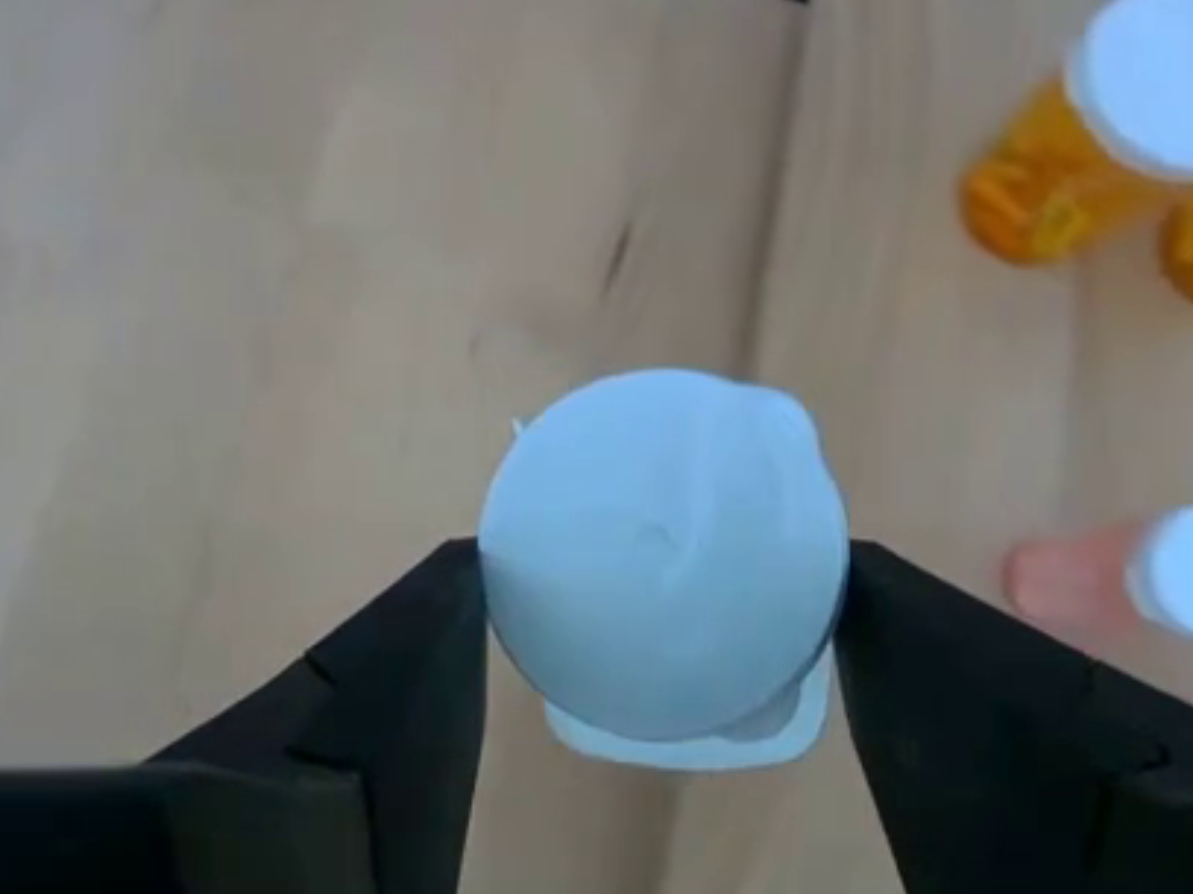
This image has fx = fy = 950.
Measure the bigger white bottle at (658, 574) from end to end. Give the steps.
Physical size ≈ 4.9 cm
Endpoints: (632, 764), (687, 372)
Apparent size = sqrt((687 - 632)^2 + (764 - 372)^2) = 396 px
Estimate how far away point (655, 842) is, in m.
0.269
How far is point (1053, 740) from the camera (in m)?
0.063
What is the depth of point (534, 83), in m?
0.314
